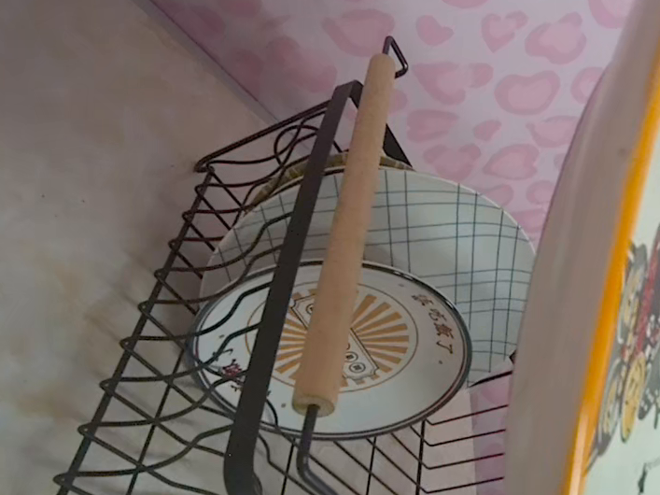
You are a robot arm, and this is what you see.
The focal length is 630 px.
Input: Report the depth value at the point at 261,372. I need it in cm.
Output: About 32.1 cm.
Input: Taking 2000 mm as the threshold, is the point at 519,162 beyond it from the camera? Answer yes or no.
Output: No.
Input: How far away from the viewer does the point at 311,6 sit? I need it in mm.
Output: About 586 mm.
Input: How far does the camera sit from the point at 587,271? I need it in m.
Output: About 0.076 m.
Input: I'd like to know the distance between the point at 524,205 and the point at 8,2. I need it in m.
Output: About 0.597 m.
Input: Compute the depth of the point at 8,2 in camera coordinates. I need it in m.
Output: About 0.459 m.
